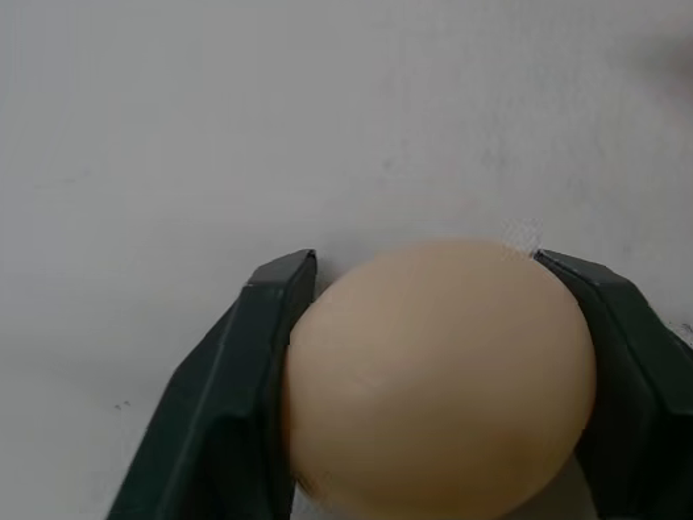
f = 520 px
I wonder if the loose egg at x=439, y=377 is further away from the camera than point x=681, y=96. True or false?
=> false
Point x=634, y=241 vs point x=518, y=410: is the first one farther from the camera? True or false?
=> true
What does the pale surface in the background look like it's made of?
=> It looks like a hard, painted or coated material, though the photo doesn't show exactly which.
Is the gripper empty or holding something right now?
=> It is holding something, with a rounded object between its two fingers.
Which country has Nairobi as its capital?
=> Nairobi is the capital of Kenya.
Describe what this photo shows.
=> Two dark gripper fingers reach in from the bottom of the view, with a smooth, light brown egg between them. Behind them is a plain, pale grey surface with a few faint marks and smudges.
